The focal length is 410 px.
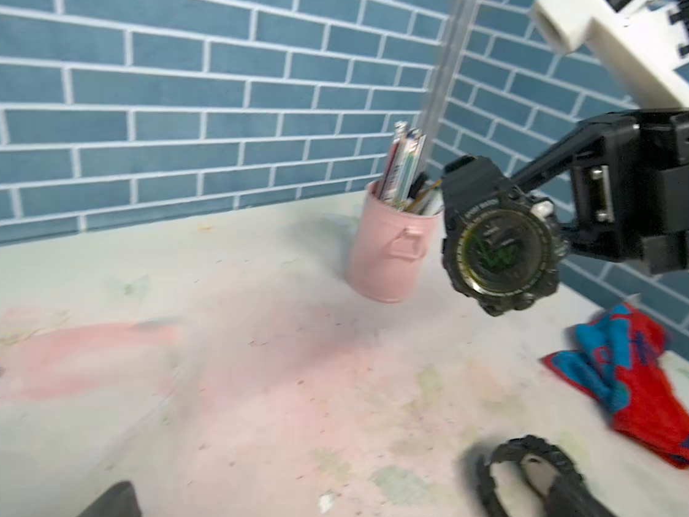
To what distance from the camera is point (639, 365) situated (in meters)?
0.469

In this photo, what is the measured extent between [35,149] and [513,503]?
56.0 cm

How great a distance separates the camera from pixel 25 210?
461mm

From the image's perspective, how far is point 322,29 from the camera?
0.599 m

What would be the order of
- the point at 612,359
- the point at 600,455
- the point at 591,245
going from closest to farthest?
the point at 591,245 → the point at 600,455 → the point at 612,359

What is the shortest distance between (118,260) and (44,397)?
172 mm

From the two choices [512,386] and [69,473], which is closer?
[69,473]

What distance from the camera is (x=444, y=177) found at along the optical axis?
0.222m

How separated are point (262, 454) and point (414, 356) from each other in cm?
18.8

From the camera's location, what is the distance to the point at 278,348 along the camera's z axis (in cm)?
40.2

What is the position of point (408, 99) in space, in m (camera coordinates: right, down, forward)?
(0.126, -0.292, 0.808)

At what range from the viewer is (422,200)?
1.602ft

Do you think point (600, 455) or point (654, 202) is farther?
point (600, 455)

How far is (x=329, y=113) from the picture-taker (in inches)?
27.31

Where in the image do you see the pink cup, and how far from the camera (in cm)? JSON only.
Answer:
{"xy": [386, 251], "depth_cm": 47.1}

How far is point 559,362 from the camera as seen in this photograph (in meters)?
0.484

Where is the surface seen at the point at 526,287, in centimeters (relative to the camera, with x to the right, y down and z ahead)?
(8.2, 1.3, 18.6)

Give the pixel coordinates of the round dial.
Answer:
[498,253]

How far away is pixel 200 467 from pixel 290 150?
0.487 meters
